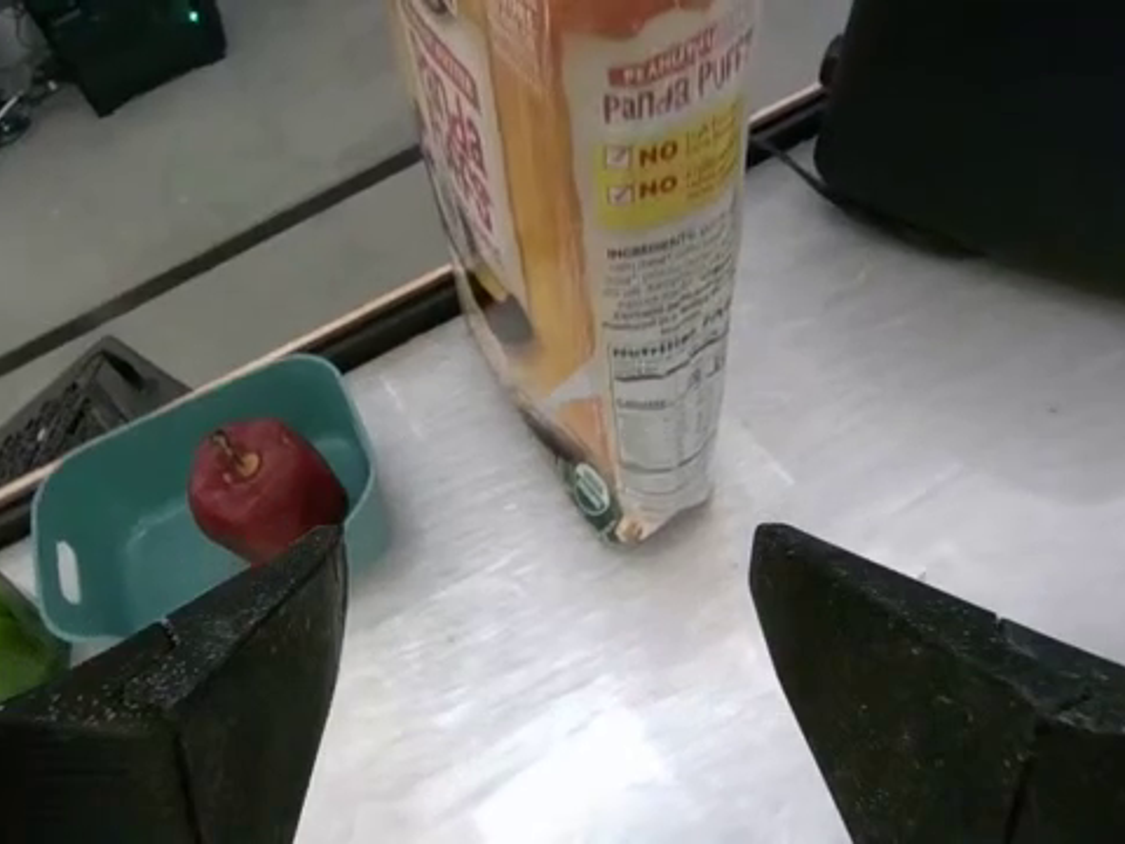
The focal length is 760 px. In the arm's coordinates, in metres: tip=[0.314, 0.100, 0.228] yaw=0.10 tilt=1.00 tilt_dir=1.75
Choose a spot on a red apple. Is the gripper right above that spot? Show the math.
Red apple: pixel (266, 488)
Going straight down, the gripper lands at: (583, 839)
Error right in the image ≈ -0.119 m
Error up in the image ≈ 0.118 m
Image right, in the arm's axes = (cos(yaw), sin(yaw)) = (cos(0.10), sin(0.10)) = (0.995, 0.100)
Image up, in the arm's axes = (-sin(yaw), cos(yaw)) = (-0.100, 0.995)
Move = error right * image right + error up * image up = -0.119 * (0.995, 0.100) + 0.118 * (-0.100, 0.995) = (-0.130, 0.106) m
Target = tip + move = (0.314, 0.100) + (-0.130, 0.106) = (0.184, 0.206) m
Distance to move = sqrt((-0.130)^2 + 0.106^2) = 0.168 m
Lined up (within 0.02 m)? 0.168 >= 0.02, so no
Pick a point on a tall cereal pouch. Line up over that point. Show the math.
Tall cereal pouch: pixel (577, 92)
Going straight down, the gripper lands at: (583, 839)
Error right in the image ≈ 0.011 m
Error up in the image ≈ 0.099 m
Image right, in the arm's axes = (cos(yaw), sin(yaw)) = (cos(0.10), sin(0.10)) = (0.995, 0.100)
Image up, in the arm's axes = (-sin(yaw), cos(yaw)) = (-0.100, 0.995)
Move = error right * image right + error up * image up = 0.011 * (0.995, 0.100) + 0.099 * (-0.100, 0.995) = (0.001, 0.100) m
Target = tip + move = (0.314, 0.100) + (0.001, 0.100) = (0.315, 0.200) m
Distance to move = sqrt(0.001^2 + 0.100^2) = 0.100 m
Lined up to begin with (within 0.02 m)? 0.100 >= 0.02, so no
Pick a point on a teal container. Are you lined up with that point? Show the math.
Teal container: pixel (130, 561)
Going straight down, the gripper lands at: (583, 839)
Error right in the image ≈ -0.222 m
Error up in the image ≈ 0.130 m
Image right, in the arm's axes = (cos(yaw), sin(yaw)) = (cos(0.10), sin(0.10)) = (0.995, 0.100)
Image up, in the arm's axes = (-sin(yaw), cos(yaw)) = (-0.100, 0.995)
Move = error right * image right + error up * image up = -0.222 * (0.995, 0.100) + 0.130 * (-0.100, 0.995) = (-0.234, 0.107) m
Target = tip + move = (0.314, 0.100) + (-0.234, 0.107) = (0.080, 0.207) m
Distance to move = sqrt((-0.234)^2 + 0.107^2) = 0.257 m
Lined up (within 0.02 m)? 0.257 >= 0.02, so no
